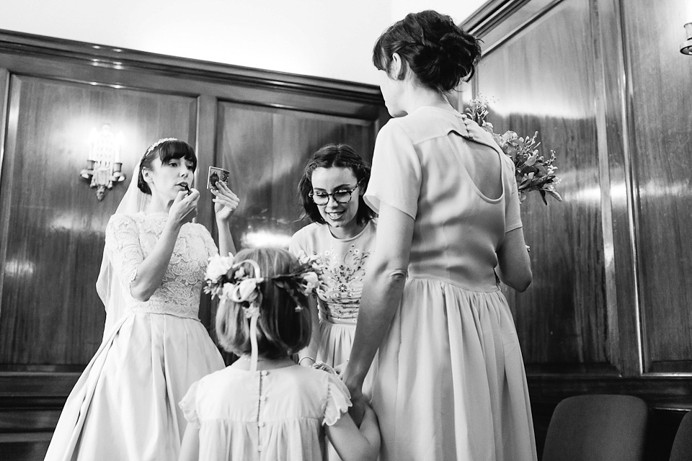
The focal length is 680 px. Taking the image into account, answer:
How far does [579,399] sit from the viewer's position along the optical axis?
2736 millimetres

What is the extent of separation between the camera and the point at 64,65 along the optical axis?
167 inches

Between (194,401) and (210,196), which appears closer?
(194,401)

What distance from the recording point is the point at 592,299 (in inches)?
120

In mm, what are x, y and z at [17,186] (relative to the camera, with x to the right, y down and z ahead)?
(-1943, -262, 4047)

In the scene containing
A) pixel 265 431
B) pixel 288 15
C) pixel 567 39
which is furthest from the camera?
pixel 288 15

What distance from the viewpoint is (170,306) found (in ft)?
9.60

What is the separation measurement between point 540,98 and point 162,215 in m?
1.99

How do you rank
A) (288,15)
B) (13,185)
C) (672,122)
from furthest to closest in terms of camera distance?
1. (288,15)
2. (13,185)
3. (672,122)

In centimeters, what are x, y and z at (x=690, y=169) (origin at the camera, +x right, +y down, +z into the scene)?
(131, -23, 259)

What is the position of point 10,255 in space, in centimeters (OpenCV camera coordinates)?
(-195, 14, 398)

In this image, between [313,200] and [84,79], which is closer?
[313,200]

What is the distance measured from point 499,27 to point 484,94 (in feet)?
1.28

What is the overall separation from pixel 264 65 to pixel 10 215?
1917 mm

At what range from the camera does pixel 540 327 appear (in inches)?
134

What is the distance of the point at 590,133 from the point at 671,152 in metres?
0.49

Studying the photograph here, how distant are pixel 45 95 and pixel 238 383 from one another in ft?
10.4

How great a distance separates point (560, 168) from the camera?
3326mm

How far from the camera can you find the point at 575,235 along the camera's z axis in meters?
3.20

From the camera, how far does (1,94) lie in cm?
406

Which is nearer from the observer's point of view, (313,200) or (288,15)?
(313,200)

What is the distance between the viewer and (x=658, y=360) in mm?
2693

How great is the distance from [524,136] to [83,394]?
248cm
